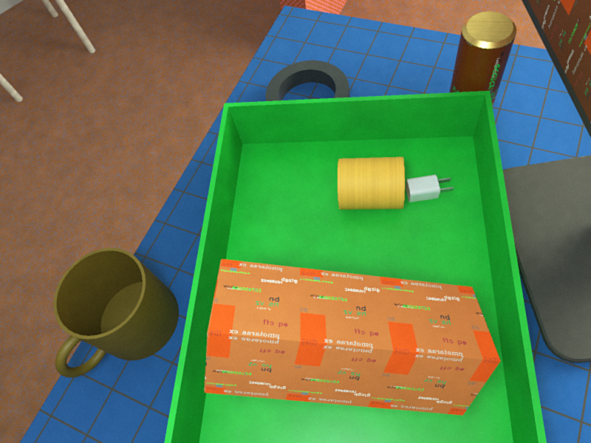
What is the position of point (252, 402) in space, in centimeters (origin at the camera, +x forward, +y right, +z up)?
(47.5, -4.3, -17.8)

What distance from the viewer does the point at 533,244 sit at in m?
0.503

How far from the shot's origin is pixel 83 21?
7.509ft

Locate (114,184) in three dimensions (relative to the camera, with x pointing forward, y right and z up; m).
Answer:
(1.798, -0.678, 0.139)

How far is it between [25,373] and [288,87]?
134.6 cm

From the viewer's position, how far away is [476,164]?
1.857 feet

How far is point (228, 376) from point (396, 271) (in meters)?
0.240

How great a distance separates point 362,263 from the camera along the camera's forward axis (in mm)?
527

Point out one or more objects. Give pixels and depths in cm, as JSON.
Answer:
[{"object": "mug", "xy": [107, 304], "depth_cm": 54.6}, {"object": "can", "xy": [483, 53], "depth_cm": 48.7}, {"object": "plug", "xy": [425, 187], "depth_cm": 53.6}, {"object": "box", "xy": [346, 339], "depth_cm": 32.7}]

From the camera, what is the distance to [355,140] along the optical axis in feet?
1.990

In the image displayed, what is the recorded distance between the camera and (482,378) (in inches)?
13.58

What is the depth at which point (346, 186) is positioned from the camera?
516mm

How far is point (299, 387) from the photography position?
35.4 cm

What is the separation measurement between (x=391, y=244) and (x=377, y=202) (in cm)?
5.1

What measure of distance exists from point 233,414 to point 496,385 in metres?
0.253

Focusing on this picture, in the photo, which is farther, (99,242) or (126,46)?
(126,46)

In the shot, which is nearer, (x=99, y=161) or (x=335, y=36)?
(x=335, y=36)

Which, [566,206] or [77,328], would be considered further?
[566,206]
